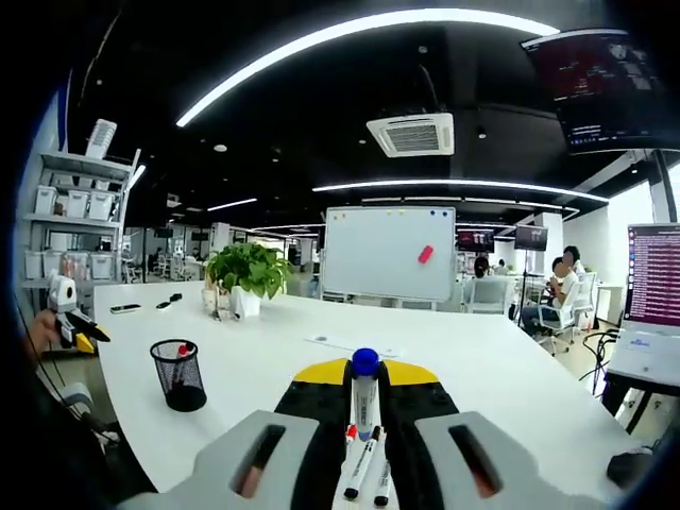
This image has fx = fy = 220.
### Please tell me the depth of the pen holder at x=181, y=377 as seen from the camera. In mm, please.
Estimated at 219 millimeters.

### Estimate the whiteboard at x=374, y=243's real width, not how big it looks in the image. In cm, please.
58.1 centimeters wide.

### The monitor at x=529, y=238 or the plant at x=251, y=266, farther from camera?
I think the monitor.

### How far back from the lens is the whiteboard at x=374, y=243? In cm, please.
The depth is 148.1 centimeters.

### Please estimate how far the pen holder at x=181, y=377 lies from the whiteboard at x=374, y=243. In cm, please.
Estimated: 134.7 centimeters.

